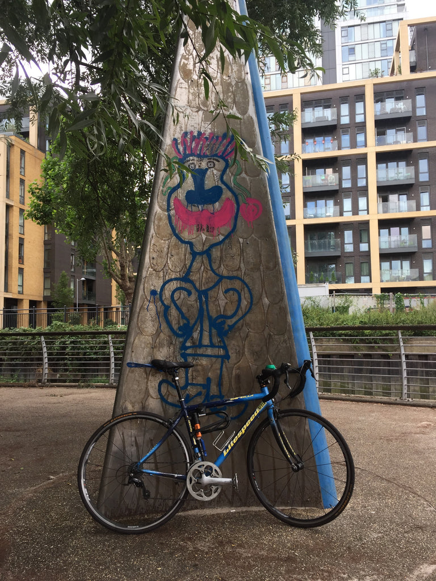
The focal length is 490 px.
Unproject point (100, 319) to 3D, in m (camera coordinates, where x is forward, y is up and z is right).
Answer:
(19.33, -1.16, -4.63)

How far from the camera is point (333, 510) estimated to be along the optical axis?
3051 millimetres

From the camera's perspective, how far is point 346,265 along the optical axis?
39500mm

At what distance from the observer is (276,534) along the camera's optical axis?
9.97 ft

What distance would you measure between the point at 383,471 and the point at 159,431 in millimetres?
2160

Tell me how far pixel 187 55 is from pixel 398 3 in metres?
75.9

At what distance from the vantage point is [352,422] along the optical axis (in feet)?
21.3

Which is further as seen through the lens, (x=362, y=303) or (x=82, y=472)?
(x=362, y=303)

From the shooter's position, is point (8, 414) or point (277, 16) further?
point (277, 16)

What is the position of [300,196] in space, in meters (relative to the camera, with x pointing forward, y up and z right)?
(39.16, 7.57, 6.62)

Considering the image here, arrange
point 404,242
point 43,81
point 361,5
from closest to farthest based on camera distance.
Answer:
point 43,81
point 404,242
point 361,5

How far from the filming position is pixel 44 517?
131 inches

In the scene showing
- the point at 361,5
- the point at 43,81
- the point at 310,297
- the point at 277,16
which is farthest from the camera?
the point at 361,5

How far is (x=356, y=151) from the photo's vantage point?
39.5 meters

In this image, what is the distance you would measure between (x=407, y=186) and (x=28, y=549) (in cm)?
4106

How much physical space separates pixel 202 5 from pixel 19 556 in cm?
309

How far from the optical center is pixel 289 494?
343 centimetres

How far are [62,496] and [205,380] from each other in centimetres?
144

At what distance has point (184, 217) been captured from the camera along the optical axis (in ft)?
12.6

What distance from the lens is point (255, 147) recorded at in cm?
390

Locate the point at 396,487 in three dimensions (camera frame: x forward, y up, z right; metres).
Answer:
(3.89, -1.56, 1.42)

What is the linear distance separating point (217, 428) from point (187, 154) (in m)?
2.15

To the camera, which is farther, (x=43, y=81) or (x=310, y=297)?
(x=310, y=297)
